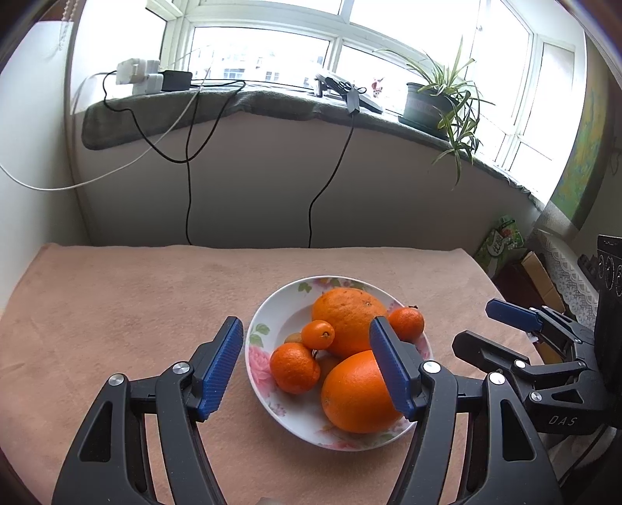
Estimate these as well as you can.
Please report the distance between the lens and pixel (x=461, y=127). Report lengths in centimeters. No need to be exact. 32
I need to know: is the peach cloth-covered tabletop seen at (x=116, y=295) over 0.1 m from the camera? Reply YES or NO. YES.
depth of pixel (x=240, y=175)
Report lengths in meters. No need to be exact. 0.37
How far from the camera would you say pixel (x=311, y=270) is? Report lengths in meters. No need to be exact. 0.31
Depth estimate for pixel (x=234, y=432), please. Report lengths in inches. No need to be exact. 6
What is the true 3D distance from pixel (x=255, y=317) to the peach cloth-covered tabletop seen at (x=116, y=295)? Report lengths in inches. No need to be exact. 7
